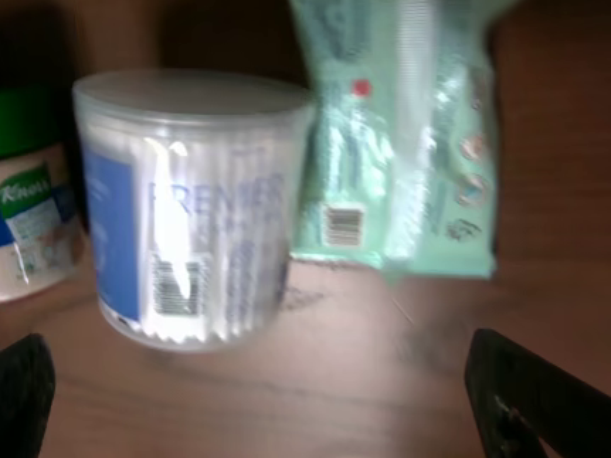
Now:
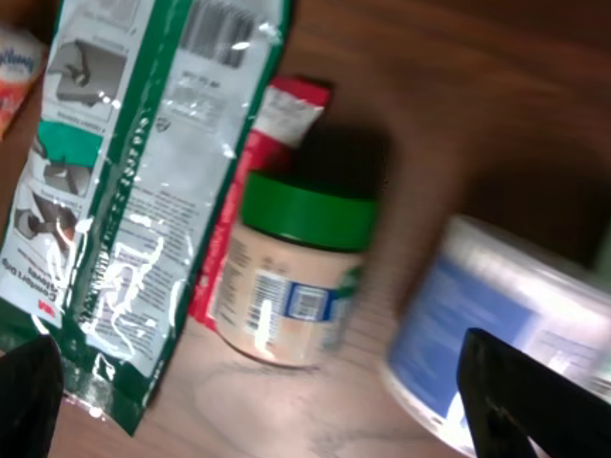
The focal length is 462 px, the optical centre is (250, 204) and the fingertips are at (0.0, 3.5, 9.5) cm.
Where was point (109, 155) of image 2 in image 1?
out of view
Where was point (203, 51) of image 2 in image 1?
out of view
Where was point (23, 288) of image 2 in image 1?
out of view
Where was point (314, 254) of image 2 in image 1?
out of view
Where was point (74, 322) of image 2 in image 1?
out of view
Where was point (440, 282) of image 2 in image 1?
[85, 162]
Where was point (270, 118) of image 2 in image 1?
out of view
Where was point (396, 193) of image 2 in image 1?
[93, 69]
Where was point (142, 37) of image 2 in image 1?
out of view
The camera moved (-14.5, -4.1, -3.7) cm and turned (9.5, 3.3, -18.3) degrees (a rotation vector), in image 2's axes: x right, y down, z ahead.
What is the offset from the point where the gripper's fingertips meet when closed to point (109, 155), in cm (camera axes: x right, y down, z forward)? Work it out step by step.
Match in image 1: out of view, so can't triangulate
Estimated depth ≈ 27.0 cm
Right of the camera = (x − centre x) × depth / focal length = (109 − 250) × 27.0 / 462 = -8.2 cm
Down from the camera = (y − centre y) × depth / focal length = (155 − 204) × 27.0 / 462 = -2.9 cm
Offset = (right, down, depth) − fingertips = (-8.2, -2.9, 27.0) − (0.0, 3.5, 9.5) = (-8.2, -6.4, 17.5) cm
Between the fingers? no
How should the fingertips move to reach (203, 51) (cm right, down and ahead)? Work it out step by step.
Match in image 1: out of view, so can't triangulate
Estimated depth ≈ 25.2 cm
Right of the camera = (x − centre x) × depth / focal length = (203 − 250) × 25.2 / 462 = -2.6 cm
Down from the camera = (y − centre y) × depth / focal length = (51 − 204) × 25.2 / 462 = -8.3 cm
Offset = (right, down, depth) − fingertips = (-2.6, -8.3, 25.2) − (0.0, 3.5, 9.5) = (-2.6, -11.8, 15.7) cm
Between the fingers? no
